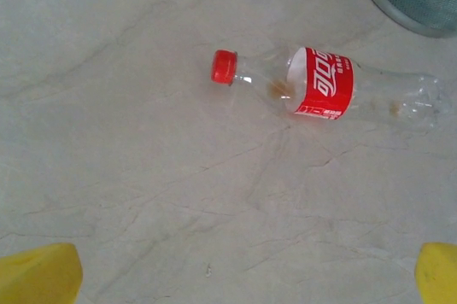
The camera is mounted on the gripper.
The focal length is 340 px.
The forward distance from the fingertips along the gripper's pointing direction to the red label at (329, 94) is 8.7 in.
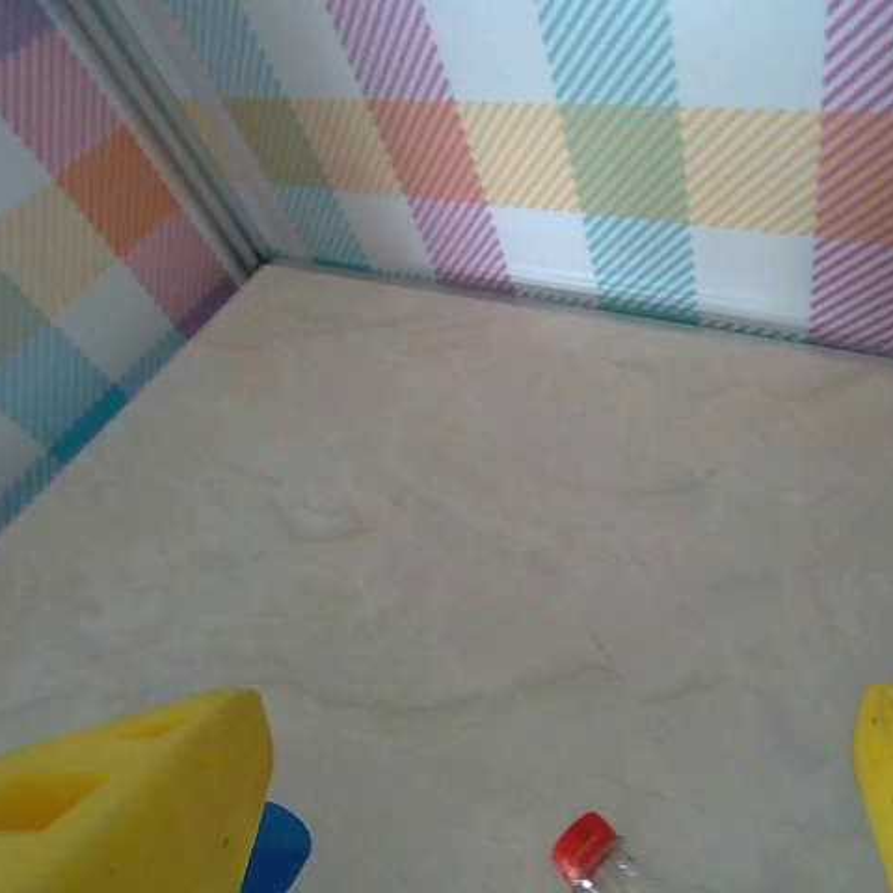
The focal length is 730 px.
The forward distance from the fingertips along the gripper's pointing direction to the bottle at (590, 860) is 5.4 in.
